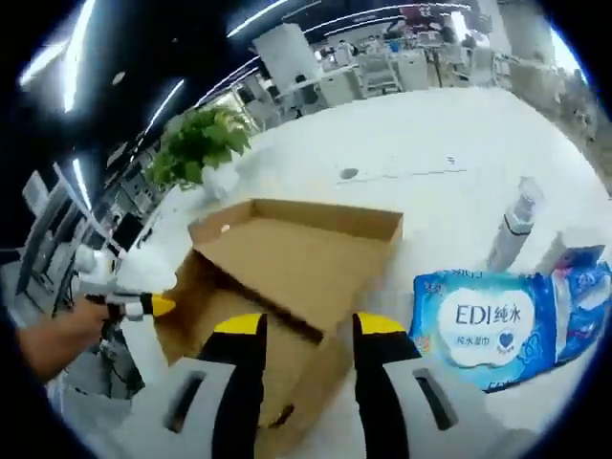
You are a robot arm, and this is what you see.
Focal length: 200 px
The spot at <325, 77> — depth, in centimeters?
234.4 cm
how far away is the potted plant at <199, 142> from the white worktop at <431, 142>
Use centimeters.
61.0 cm
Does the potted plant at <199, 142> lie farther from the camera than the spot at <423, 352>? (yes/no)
yes
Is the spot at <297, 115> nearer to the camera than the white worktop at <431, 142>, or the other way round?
the white worktop at <431, 142>
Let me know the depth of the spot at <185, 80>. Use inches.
141.3 in
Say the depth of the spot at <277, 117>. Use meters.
2.722 m
